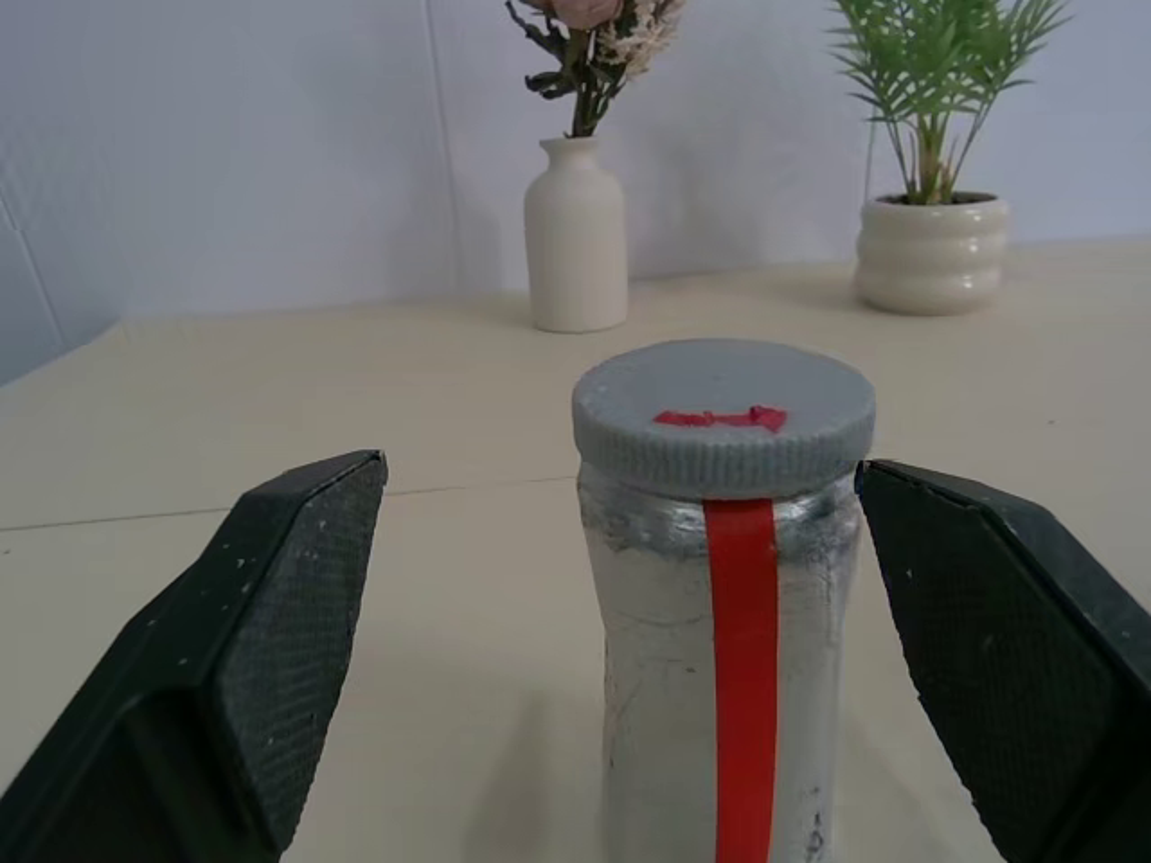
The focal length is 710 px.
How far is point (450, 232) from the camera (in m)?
0.701
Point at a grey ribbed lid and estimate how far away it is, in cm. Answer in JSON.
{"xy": [722, 459], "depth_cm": 8.6}
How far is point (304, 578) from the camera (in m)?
0.071
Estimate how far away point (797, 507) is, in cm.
9.0
